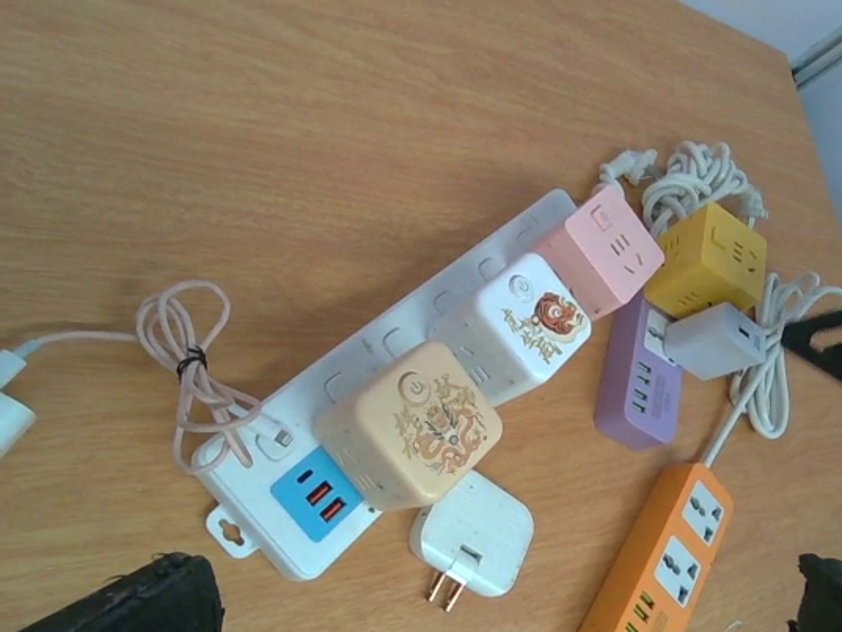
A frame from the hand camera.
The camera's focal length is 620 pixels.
If the camera were level and pointing due south, would the purple socket bar be toward the east or west? West.
Suppose the cream cube adapter is pushed on its left side, camera view. Does it slide toward the white oblong charger block at <710, 338>? Yes.
In the camera image, which way should you move to go from the cream cube adapter toward the purple socket bar, right or left? Right.
Reading the picture like a line of English text, which of the white oblong charger block at <710, 338> or the long white power strip would you reach last? The white oblong charger block.
